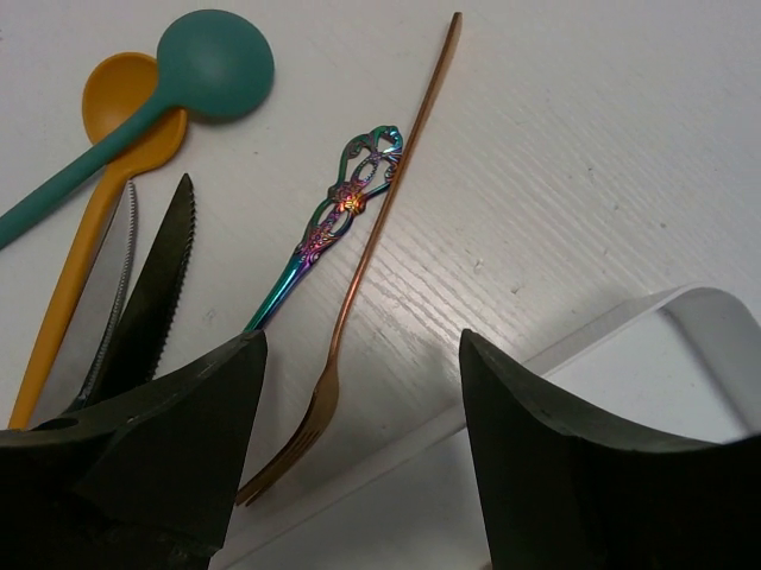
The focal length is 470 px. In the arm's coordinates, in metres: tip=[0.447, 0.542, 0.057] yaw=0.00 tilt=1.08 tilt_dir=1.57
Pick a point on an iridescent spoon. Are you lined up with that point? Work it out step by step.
Iridescent spoon: pixel (347, 198)
Where the gripper would land if lowered straight down: (364, 350)
Offset right in the image ≈ -0.007 m
Offset up in the image ≈ 0.060 m
Image right, in the arm's axes = (cos(yaw), sin(yaw)) = (cos(0.00), sin(0.00)) = (1.000, 0.000)
Image up, in the arm's axes = (-sin(yaw), cos(yaw)) = (0.000, 1.000)
Move = offset right · image right + offset up · image up = -0.007 · (1.000, 0.000) + 0.060 · (0.000, 1.000) = (-0.007, 0.060) m
Target = tip + move = (0.447, 0.542) + (-0.007, 0.060) = (0.440, 0.602) m
Distance to move = √((-0.007)² + 0.060²) = 0.060 m
Lined up (within 0.02 m)? 0.060 ≥ 0.02, so no
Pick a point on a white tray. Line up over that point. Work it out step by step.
White tray: pixel (670, 361)
Where the gripper would land if lowered straight down: (364, 350)
Offset right in the image ≈ 0.117 m
Offset up in the image ≈ -0.003 m
Image right, in the arm's axes = (cos(yaw), sin(yaw)) = (cos(0.00), sin(0.00)) = (1.000, 0.000)
Image up, in the arm's axes = (-sin(yaw), cos(yaw)) = (0.000, 1.000)
Move = offset right · image right + offset up · image up = 0.117 · (1.000, 0.000) + (-0.003) · (0.000, 1.000) = (0.117, -0.003) m
Target = tip + move = (0.447, 0.542) + (0.117, -0.003) = (0.564, 0.539) m
Distance to move = √(0.117² + (-0.003)²) = 0.117 m
Lined up already (within 0.02 m)? 0.117 ≥ 0.02, so no
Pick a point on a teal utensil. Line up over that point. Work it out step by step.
Teal utensil: pixel (212, 54)
Where the gripper would land if lowered straight down: (364, 350)
Offset right in the image ≈ -0.060 m
Offset up in the image ≈ 0.111 m
Image right, in the arm's axes = (cos(yaw), sin(yaw)) = (cos(0.00), sin(0.00)) = (1.000, 0.000)
Image up, in the arm's axes = (-sin(yaw), cos(yaw)) = (0.000, 1.000)
Move = offset right · image right + offset up · image up = -0.060 · (1.000, 0.000) + 0.111 · (0.000, 1.000) = (-0.060, 0.111) m
Target = tip + move = (0.447, 0.542) + (-0.060, 0.111) = (0.387, 0.653) m
Distance to move = √((-0.060)² + 0.111²) = 0.126 m
Lined up already (within 0.02 m)? 0.126 ≥ 0.02, so no
